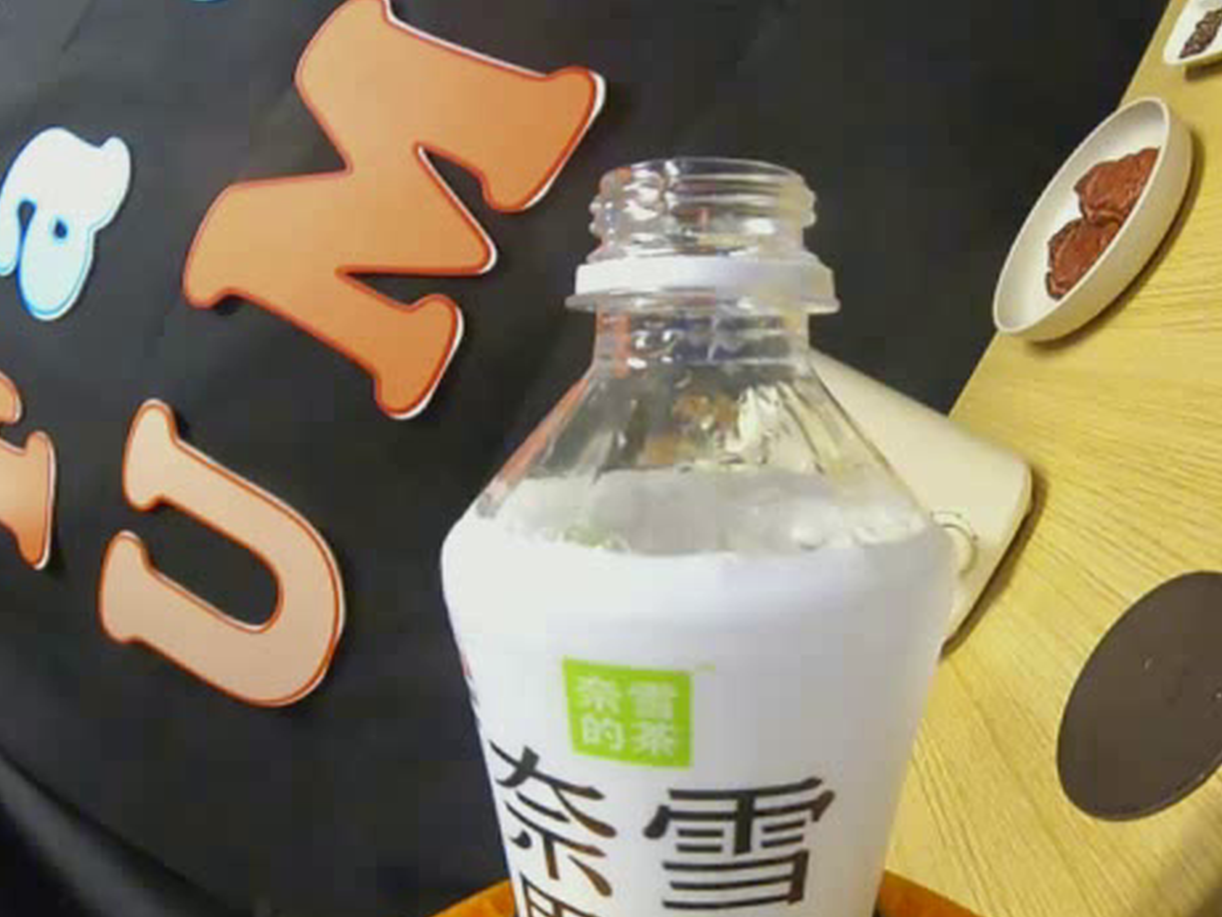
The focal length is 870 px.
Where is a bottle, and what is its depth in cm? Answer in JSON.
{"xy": [690, 560], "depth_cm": 7.7}
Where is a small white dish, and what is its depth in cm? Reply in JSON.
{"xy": [1045, 322], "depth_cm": 45.7}
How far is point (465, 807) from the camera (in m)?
0.781
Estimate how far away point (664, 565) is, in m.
0.077
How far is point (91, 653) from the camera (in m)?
0.789
